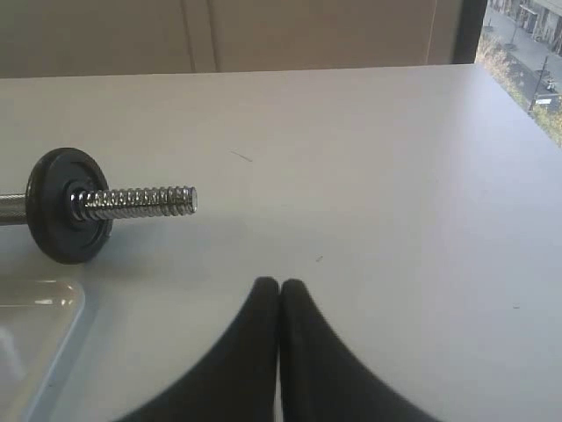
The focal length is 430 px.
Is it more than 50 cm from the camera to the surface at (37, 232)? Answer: No
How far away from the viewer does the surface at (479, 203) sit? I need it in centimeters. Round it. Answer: Roughly 39 cm
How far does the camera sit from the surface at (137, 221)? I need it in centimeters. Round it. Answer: Roughly 41 cm
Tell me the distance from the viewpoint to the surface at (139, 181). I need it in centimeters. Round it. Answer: Roughly 47 cm
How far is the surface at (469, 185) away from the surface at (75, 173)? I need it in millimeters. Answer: Roughly 343 mm
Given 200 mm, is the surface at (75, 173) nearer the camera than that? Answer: No
